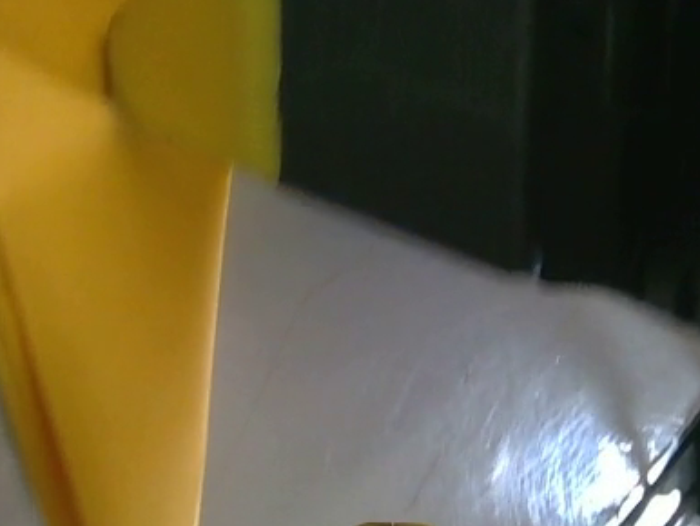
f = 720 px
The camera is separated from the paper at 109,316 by 5 inches.
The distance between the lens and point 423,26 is 3 inches.
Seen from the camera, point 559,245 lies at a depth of 4 inches.
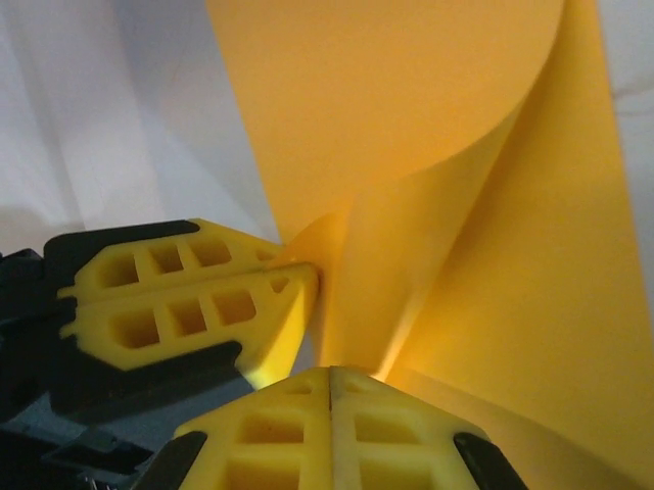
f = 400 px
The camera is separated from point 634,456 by 3 inches.
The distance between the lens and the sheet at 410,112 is 3 inches.
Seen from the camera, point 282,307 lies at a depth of 4 inches.
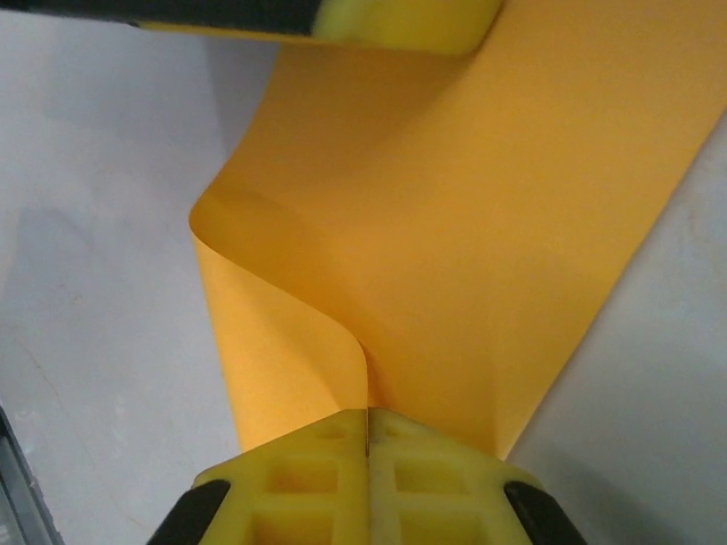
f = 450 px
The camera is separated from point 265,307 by 4 inches.
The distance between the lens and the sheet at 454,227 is 3 inches.
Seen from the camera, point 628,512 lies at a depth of 3 inches.
